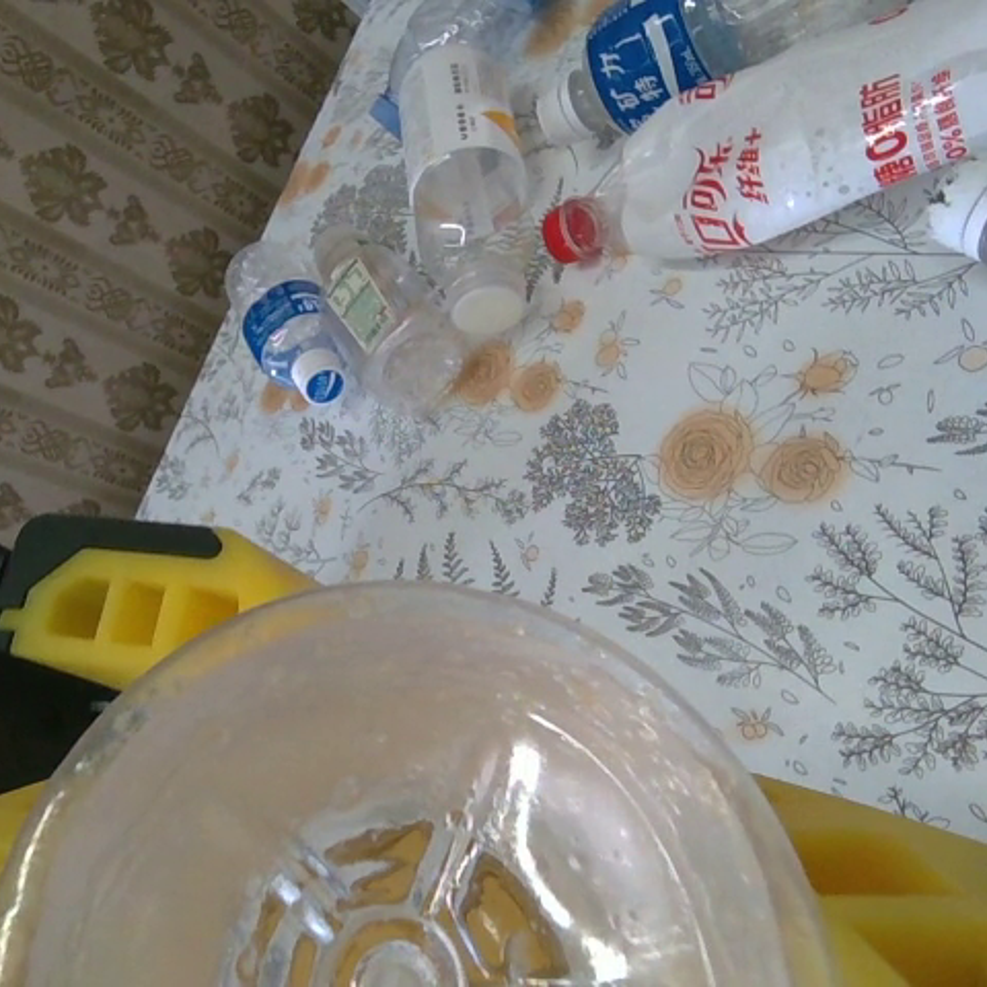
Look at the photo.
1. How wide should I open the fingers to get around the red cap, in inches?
1.3 in.
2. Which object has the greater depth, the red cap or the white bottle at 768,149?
The red cap.
